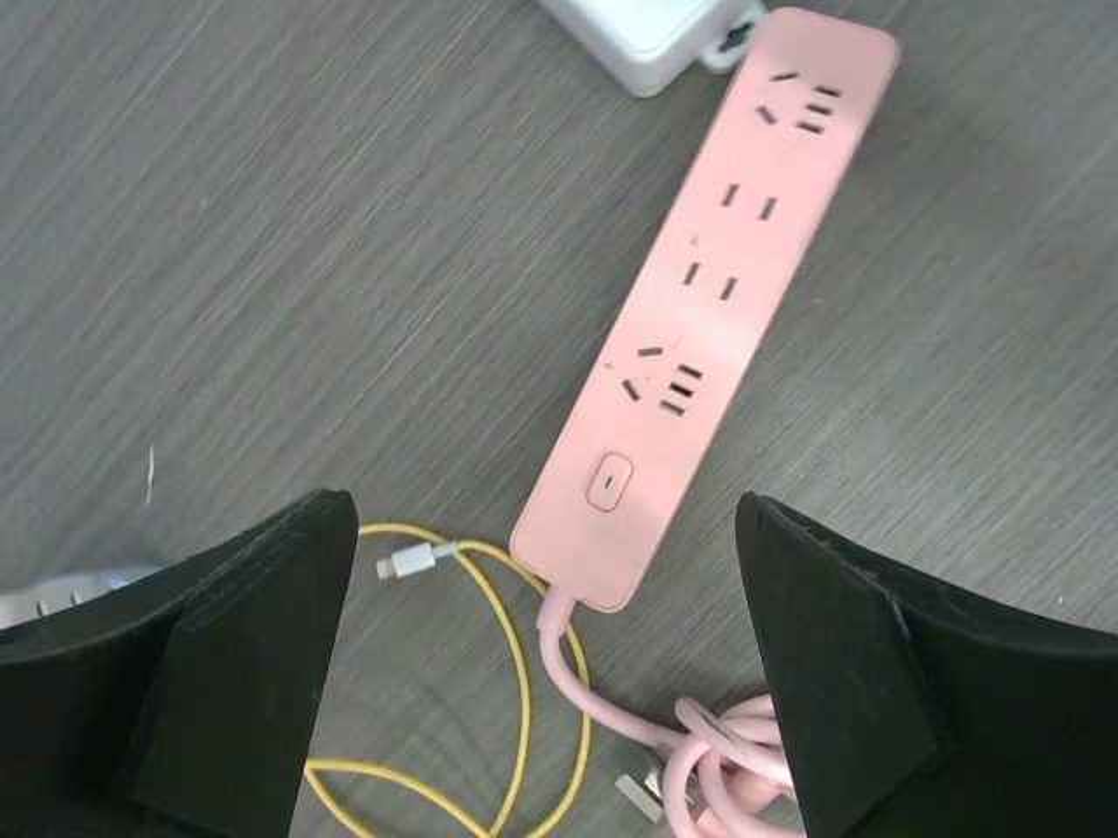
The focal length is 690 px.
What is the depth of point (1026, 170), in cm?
23.1
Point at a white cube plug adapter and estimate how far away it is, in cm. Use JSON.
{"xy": [647, 42], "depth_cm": 22.1}
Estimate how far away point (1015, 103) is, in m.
0.232
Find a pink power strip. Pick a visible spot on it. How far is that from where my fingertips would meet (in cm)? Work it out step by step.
Where the fingertips would meet: pixel (545, 506), depth ≈ 14.9 cm
Pink power strip: pixel (806, 95), depth ≈ 21.3 cm
Forward = object depth − fingertip depth = 21.3 − 14.9 = 6.4 cm
Right of the fingertips ≈ 8.0 cm
Down from the fingertips ≈ -12.1 cm
Distance = √(forward² + right² + down²) = √(6.4² + 8.0² + (-12.1)²) = 15.9 cm
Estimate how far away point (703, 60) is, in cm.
24.4
